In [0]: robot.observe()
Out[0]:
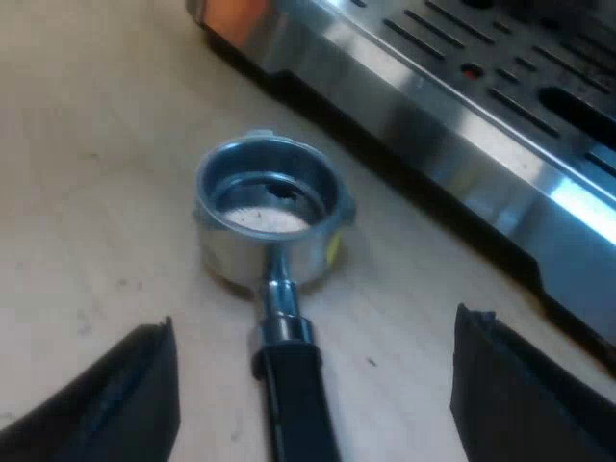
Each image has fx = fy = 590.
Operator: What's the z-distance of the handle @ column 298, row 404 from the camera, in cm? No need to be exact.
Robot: 20 cm
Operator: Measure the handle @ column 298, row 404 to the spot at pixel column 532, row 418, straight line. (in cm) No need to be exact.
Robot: 12 cm
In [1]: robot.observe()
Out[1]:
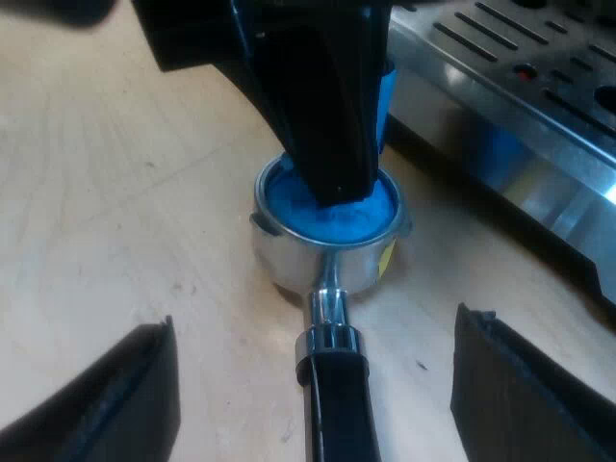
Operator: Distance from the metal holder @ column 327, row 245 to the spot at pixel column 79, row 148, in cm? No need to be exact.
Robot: 15 cm
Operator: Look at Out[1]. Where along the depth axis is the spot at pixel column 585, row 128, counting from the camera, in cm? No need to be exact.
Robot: 24 cm
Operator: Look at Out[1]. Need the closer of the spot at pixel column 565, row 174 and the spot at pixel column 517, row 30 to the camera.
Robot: the spot at pixel column 565, row 174
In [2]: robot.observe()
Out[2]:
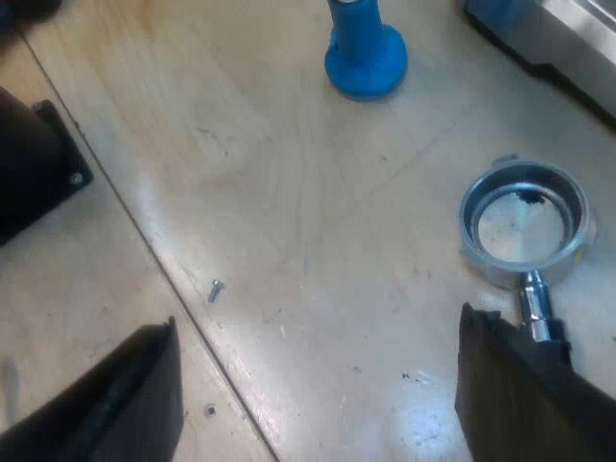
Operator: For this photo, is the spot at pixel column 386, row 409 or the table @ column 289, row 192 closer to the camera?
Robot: the spot at pixel column 386, row 409
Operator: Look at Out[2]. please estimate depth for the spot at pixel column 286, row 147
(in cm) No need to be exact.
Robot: 37 cm
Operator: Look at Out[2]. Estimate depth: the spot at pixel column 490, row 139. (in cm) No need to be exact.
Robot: 34 cm
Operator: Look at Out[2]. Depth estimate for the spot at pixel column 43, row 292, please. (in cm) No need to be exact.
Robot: 38 cm
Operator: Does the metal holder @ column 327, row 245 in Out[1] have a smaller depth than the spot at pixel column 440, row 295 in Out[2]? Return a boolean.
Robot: true
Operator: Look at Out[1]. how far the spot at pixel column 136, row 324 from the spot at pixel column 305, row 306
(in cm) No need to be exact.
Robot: 7 cm
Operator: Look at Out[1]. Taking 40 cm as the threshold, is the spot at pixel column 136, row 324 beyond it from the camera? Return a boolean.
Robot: false
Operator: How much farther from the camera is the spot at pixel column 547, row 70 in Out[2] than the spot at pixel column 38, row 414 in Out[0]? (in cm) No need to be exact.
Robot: 27 cm
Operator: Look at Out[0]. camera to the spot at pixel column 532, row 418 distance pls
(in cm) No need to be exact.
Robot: 9 cm
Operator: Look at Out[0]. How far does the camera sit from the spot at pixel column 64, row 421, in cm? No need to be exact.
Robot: 8 cm
